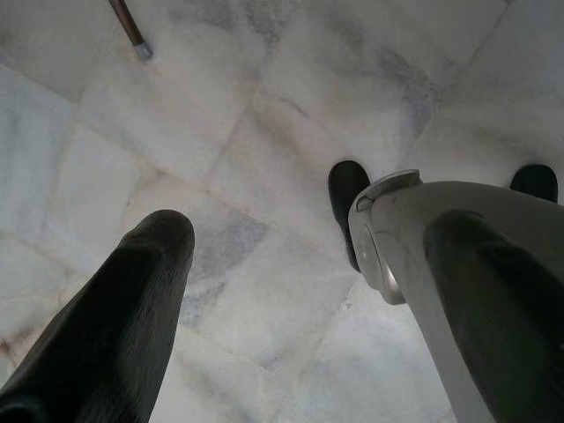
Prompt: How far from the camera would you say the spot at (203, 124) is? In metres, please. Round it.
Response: ~0.59 meters

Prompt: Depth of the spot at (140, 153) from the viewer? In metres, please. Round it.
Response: ~0.61 meters

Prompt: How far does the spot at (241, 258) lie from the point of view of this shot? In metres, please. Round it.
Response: ~0.62 meters

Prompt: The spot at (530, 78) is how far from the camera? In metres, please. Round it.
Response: ~0.54 meters

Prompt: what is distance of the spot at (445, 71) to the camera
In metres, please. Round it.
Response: ~0.55 meters

